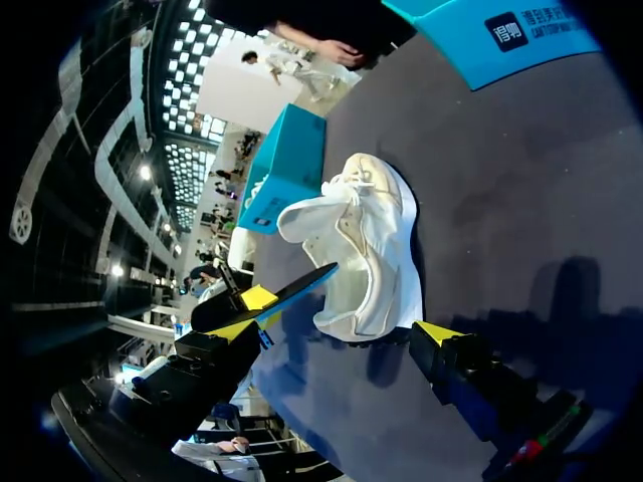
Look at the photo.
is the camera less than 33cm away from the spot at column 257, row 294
yep
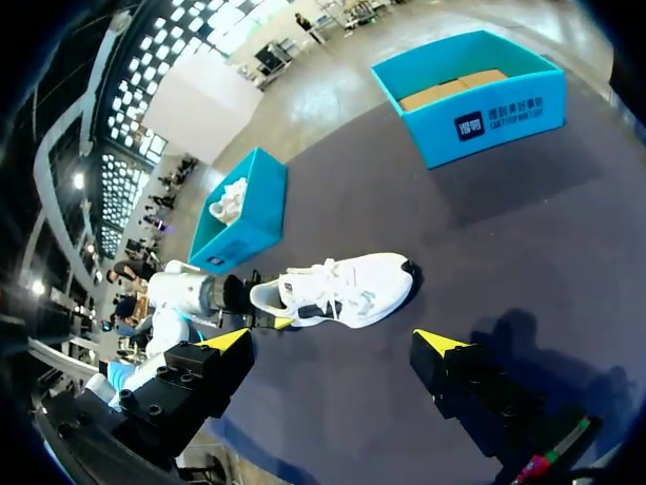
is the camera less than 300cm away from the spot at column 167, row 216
nope
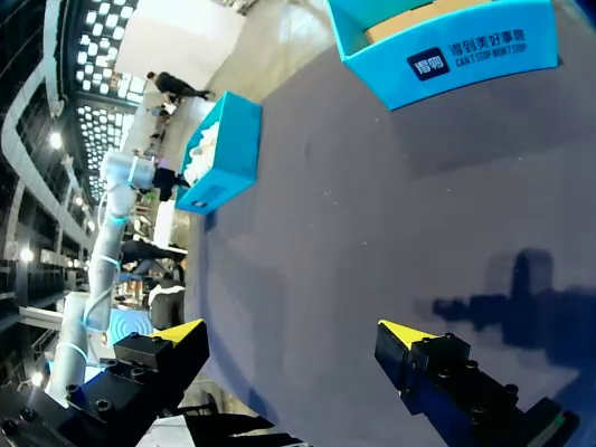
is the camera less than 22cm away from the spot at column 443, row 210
nope
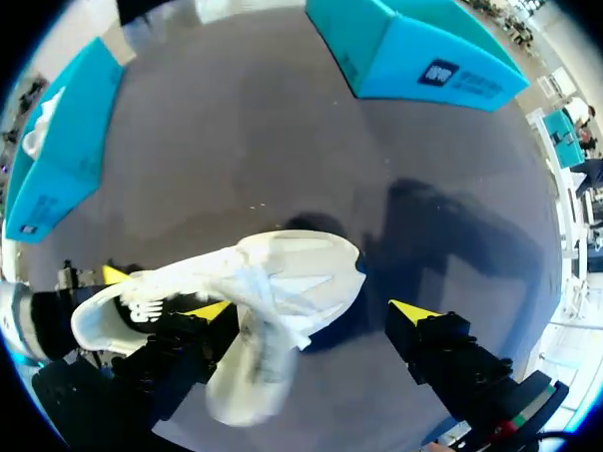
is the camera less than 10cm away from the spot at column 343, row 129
nope
